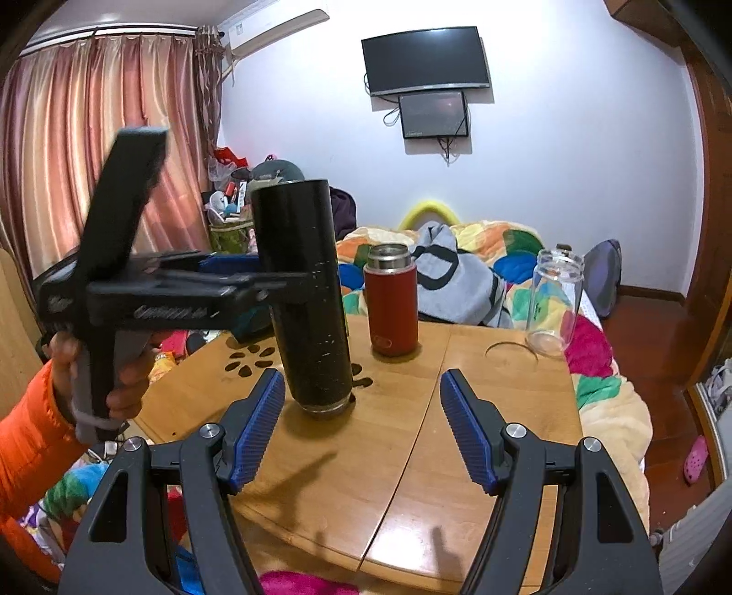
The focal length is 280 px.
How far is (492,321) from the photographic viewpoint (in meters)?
0.527

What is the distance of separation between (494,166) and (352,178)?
0.932 m

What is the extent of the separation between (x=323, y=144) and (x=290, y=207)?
6.100 feet

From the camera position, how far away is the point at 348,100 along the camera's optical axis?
1500mm

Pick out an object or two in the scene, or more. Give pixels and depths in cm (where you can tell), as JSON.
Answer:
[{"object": "clear glass jar", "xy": [551, 301]}, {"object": "cup", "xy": [314, 336], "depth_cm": 21.8}, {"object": "red flask", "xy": [391, 300], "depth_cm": 30.6}, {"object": "colourful quilt", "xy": [494, 256], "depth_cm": 81.5}]

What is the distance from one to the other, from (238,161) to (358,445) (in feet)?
7.499

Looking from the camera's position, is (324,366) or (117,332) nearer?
(117,332)

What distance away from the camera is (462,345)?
339 millimetres

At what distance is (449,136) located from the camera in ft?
4.471

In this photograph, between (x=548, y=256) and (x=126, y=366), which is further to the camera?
(x=548, y=256)

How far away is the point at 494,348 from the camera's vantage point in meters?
0.325

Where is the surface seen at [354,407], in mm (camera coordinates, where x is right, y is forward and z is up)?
(-5, 265, -102)

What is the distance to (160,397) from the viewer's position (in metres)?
0.290

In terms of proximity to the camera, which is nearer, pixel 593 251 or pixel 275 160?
pixel 593 251

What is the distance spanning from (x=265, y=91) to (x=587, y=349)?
2394 millimetres

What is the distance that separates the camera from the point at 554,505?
13.1cm

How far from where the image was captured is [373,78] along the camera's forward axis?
4.329ft

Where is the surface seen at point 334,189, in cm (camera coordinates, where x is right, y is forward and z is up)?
(-10.9, 115.0, 49.2)
